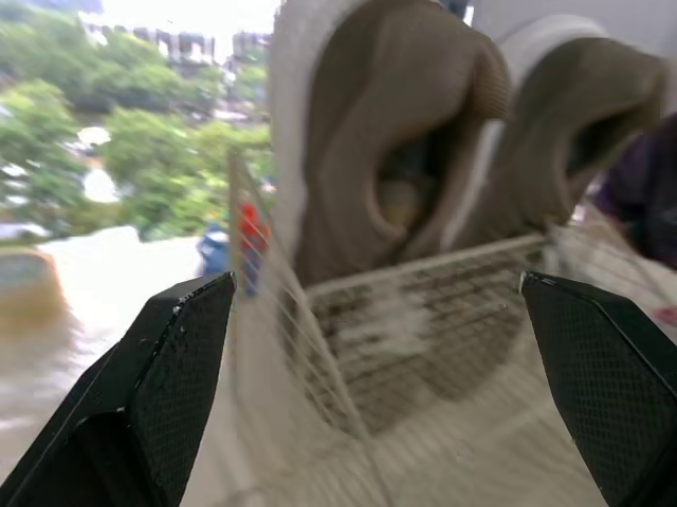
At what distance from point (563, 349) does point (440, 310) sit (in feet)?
0.441

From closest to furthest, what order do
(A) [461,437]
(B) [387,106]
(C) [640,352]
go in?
(C) [640,352] → (B) [387,106] → (A) [461,437]

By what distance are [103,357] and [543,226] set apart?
217 mm

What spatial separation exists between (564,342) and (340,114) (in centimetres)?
10.1

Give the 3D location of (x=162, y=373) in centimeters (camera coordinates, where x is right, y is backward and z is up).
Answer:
(-2.8, -6.4, -1.8)

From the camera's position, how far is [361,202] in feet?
0.483

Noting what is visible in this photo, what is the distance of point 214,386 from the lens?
0.285ft

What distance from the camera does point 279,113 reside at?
0.162 metres

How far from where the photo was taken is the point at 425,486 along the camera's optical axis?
0.269 m

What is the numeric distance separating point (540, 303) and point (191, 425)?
7.8 centimetres

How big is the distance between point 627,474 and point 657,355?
19 mm

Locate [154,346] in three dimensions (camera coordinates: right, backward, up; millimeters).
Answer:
(-29, -64, -14)

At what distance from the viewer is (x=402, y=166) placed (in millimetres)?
162

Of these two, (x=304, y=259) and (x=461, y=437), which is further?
(x=461, y=437)

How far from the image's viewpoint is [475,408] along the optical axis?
0.328 metres

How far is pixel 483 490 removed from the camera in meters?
0.273

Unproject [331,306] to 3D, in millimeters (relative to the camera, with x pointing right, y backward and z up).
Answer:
(-5, -180, -22)

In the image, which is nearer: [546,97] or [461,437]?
[546,97]

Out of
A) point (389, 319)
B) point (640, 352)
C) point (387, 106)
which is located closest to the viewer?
point (640, 352)

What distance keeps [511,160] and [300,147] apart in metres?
0.125

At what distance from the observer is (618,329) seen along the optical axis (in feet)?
0.224

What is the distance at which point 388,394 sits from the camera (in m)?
0.236

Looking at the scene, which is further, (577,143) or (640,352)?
(577,143)
